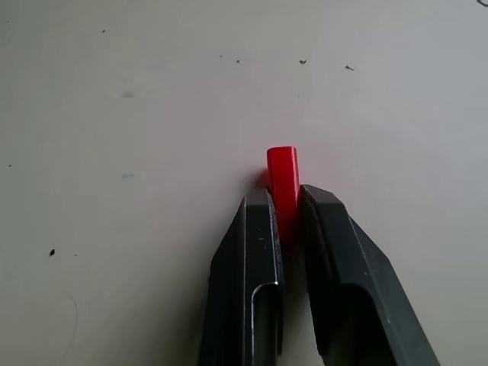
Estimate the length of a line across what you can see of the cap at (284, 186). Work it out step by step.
Actual span ≈ 3.2 cm
Endpoints: (280, 146), (290, 242)
Apparent span = √((290 - 280)² + (242 - 146)²) = 97 px
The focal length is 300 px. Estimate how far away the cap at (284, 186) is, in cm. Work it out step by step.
Distance from the camera = focal length · actual span / apparent span = 300 · 3.2 / 97 = 9.9 cm
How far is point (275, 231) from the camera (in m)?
0.071
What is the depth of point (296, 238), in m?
0.091
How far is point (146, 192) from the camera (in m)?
0.109
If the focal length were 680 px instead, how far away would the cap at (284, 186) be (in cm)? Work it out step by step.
Distance from the camera = focal length · actual span / apparent span = 680 · 3.2 / 97 = 22.4 cm
